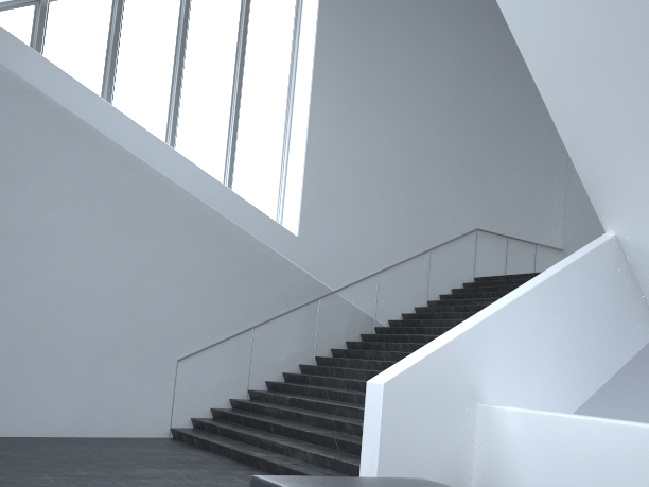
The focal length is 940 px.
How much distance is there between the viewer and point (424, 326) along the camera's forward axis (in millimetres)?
17876

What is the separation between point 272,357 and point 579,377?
6033mm

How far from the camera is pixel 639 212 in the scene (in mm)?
13083

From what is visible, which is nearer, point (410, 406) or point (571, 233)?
point (410, 406)

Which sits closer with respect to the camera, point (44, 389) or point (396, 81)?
point (44, 389)

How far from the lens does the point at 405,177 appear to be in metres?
19.6

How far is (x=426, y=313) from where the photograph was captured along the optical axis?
18464mm

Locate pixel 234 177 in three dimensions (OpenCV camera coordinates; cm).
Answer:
(-165, -121, 1744)

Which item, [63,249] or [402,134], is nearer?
[63,249]

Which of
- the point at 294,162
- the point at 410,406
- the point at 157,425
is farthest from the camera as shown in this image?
the point at 294,162

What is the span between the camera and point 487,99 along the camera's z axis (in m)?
21.5

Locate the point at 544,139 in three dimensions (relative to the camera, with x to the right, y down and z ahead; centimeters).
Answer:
(543, -257, 2296)

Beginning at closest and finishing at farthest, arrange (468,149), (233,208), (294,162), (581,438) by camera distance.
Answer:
(581,438), (233,208), (294,162), (468,149)

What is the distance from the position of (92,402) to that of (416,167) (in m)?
8.54

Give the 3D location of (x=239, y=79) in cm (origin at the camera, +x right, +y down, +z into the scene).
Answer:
(-157, -304, 1745)

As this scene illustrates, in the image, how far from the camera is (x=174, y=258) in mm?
15803

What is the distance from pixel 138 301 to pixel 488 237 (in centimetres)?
910

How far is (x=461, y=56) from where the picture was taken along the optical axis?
826 inches

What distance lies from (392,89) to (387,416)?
1101 centimetres

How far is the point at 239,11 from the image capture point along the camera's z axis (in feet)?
57.8

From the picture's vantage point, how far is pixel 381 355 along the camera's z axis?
16261 millimetres

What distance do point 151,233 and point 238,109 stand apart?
322 centimetres

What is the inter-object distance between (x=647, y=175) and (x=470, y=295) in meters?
7.30
